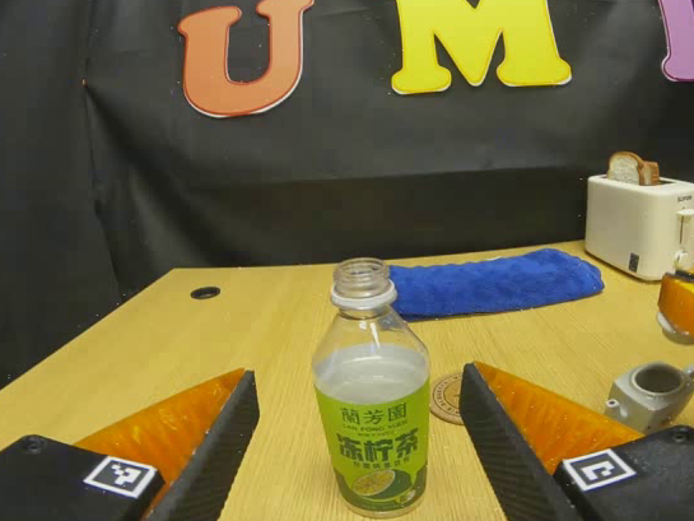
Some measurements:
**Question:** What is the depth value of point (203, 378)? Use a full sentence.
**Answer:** The picture puts point (203, 378) at a depth of 393 mm.

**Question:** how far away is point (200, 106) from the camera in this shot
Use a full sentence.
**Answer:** Point (200, 106) has a depth from the camera of 678 mm.

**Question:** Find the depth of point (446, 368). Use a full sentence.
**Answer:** Point (446, 368) appears at a camera distance of 380 mm.

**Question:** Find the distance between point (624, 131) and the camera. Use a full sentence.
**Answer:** As far as I can tell, point (624, 131) is 606 mm from the camera.

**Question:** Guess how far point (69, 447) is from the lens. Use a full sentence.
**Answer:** The depth of point (69, 447) is 75 mm.

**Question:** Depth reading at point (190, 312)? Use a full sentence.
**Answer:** The distance between the lens and point (190, 312) is 558 mm.

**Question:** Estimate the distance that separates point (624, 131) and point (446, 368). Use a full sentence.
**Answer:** The direct distance between point (624, 131) and point (446, 368) works out to 628 mm.

